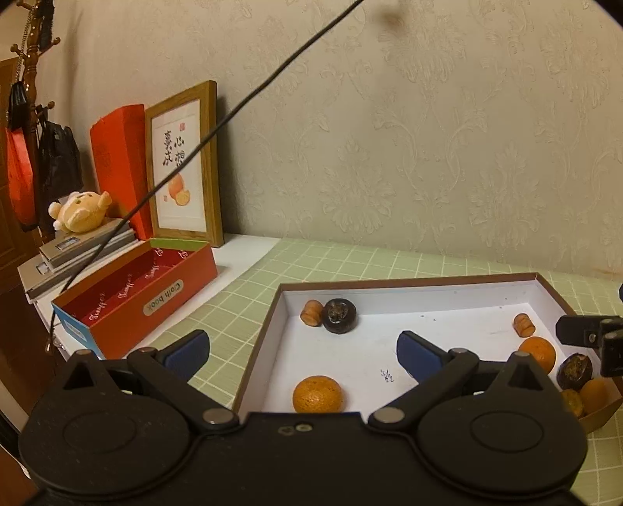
Of the red open box located at (136,299) and the orange located at (319,394), the lower depth value goes to the orange.
In this image, the depth of the dark round fruit located at (340,315) is roughly 301mm.
From the lens, the plush toy located at (80,210) is about 576mm away.
The range from the camera to the spot at (125,238) is 658mm.
Taking depth into account, the orange located at (319,394) and the plush toy located at (80,210) are 741mm apart.
Relative to the camera, the spot at (79,239) sits at a depth of 574mm.
